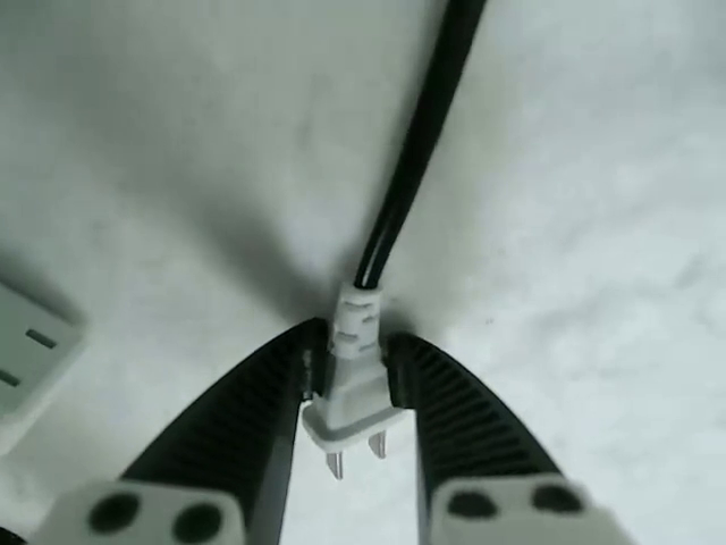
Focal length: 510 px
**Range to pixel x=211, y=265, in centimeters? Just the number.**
11.8

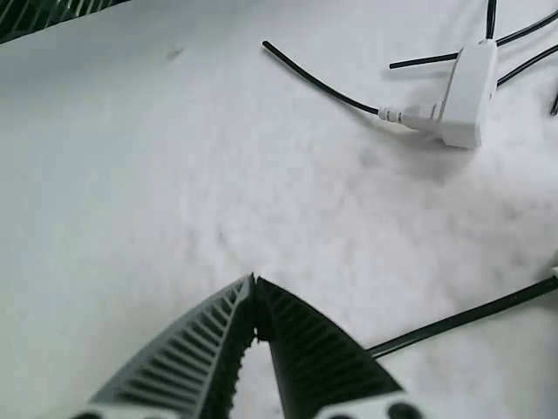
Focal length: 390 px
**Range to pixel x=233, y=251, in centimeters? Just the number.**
23.7

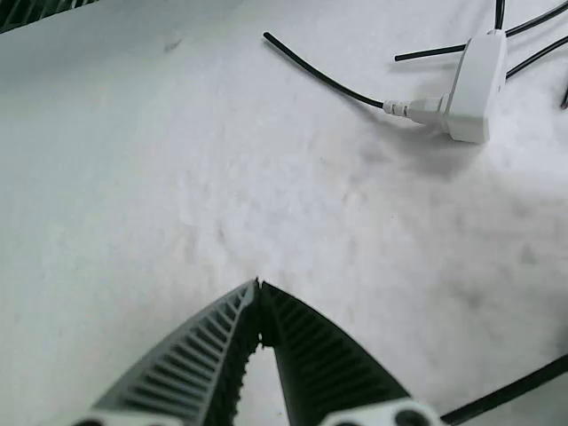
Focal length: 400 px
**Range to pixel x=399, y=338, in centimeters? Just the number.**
18.5

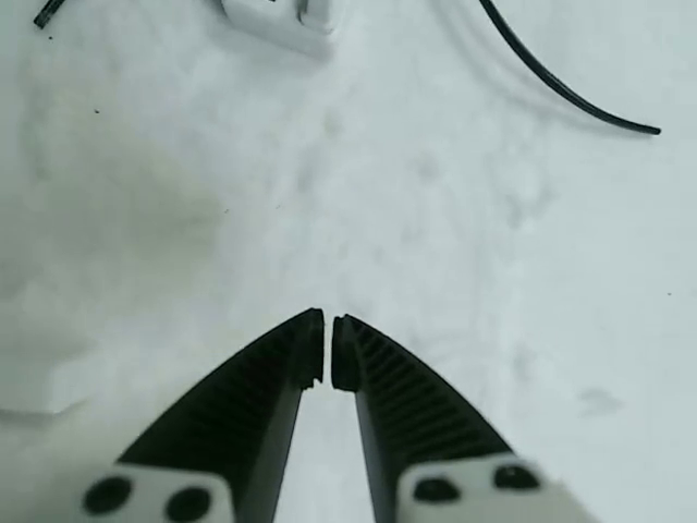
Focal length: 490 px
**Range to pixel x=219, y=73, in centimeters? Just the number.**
21.3

